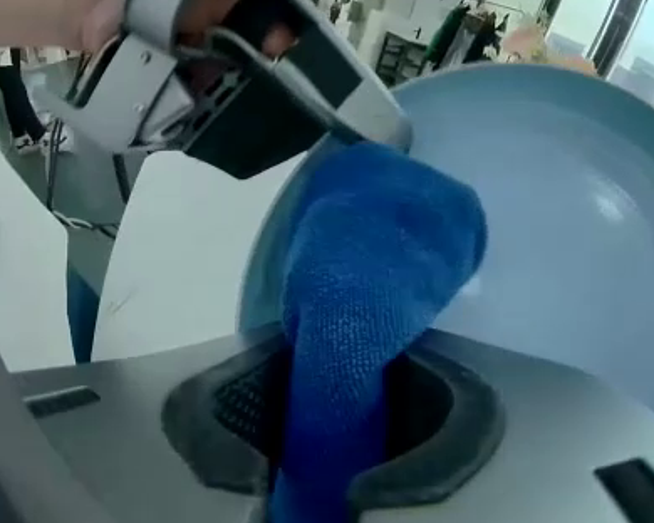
**Looking at this photo, is the spot at column 133, row 253 or the spot at column 386, row 32 farther from where the picture was taken?**
The spot at column 386, row 32 is further.

**Tell which is farther away: the spot at column 394, row 59 or the spot at column 316, row 69.**
It would be the spot at column 394, row 59.

**Which one is deeper in the image, the spot at column 166, row 188 or the spot at column 354, row 5?**
I think the spot at column 354, row 5.

**Is the spot at column 473, row 27 out past 1.1 m from the camera? (Y/N)**
Y.

